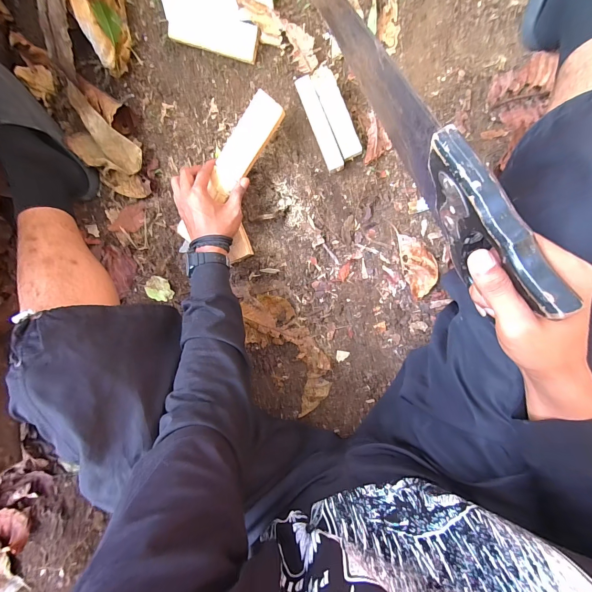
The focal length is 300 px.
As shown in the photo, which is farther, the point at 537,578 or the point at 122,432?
the point at 122,432

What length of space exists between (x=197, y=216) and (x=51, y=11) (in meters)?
0.426

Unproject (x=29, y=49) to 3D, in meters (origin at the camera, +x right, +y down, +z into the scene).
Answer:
(-0.504, -0.466, 0.573)

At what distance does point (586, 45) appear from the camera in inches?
15.96

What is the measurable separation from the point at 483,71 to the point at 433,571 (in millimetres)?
758

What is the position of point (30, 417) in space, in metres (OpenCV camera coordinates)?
(-0.289, 0.133, 0.329)

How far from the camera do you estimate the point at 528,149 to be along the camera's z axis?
16.12 inches

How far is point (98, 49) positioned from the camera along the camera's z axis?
53.3cm

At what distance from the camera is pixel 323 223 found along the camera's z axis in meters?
0.575

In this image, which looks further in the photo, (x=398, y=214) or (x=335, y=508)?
(x=398, y=214)

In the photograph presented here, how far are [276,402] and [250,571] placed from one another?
38.7cm

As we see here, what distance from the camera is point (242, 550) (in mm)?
268

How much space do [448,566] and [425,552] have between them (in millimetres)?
20

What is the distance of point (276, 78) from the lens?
550 mm

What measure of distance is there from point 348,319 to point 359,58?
15.85 inches

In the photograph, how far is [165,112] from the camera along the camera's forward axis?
578mm

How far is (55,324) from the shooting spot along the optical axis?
0.369 m

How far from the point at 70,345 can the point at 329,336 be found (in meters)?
0.407

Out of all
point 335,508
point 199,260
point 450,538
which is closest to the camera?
point 450,538

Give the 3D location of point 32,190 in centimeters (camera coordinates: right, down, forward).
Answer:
(-48.4, -19.3, 55.4)

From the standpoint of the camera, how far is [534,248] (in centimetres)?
22.6

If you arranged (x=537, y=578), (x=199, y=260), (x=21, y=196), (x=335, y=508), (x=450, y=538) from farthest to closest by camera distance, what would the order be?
1. (x=21, y=196)
2. (x=199, y=260)
3. (x=335, y=508)
4. (x=450, y=538)
5. (x=537, y=578)

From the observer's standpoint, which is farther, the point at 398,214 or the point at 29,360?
the point at 398,214
